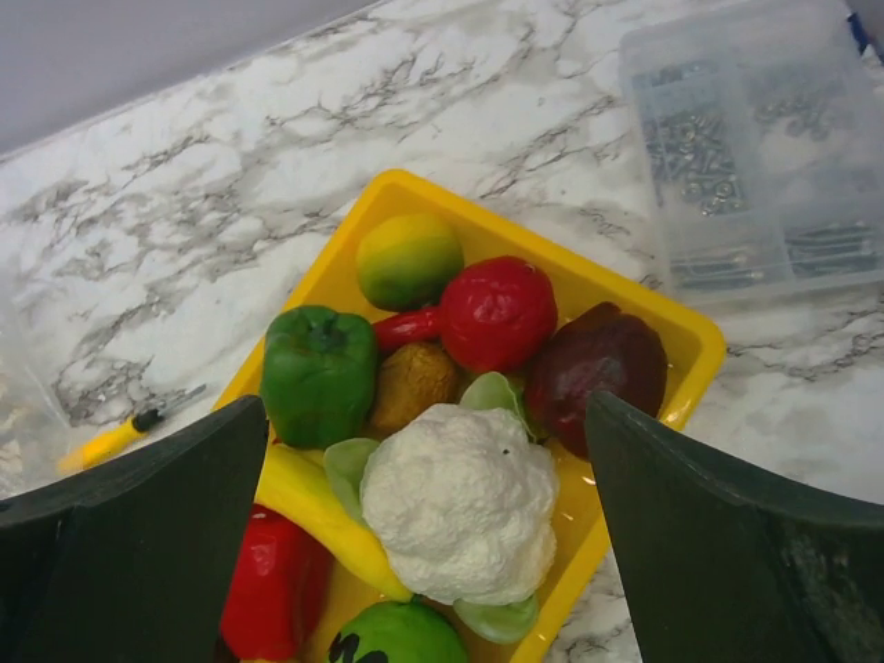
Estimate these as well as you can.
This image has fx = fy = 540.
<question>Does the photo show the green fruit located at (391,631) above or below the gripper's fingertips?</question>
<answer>In the photo, the green fruit located at (391,631) is below the gripper's fingertips.</answer>
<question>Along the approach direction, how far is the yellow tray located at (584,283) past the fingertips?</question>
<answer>The yellow tray located at (584,283): 14.5 centimetres.</answer>
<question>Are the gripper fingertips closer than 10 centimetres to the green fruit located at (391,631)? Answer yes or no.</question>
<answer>No</answer>
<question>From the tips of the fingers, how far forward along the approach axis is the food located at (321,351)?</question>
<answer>Close to 11.2 centimetres.</answer>
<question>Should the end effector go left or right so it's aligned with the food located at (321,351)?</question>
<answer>Left.</answer>
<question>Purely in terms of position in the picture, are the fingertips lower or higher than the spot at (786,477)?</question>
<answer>In the picture, the fingertips appear higher than the spot at (786,477).</answer>
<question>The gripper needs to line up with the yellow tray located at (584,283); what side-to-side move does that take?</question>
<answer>Best guess: 8.9 centimetres right.</answer>
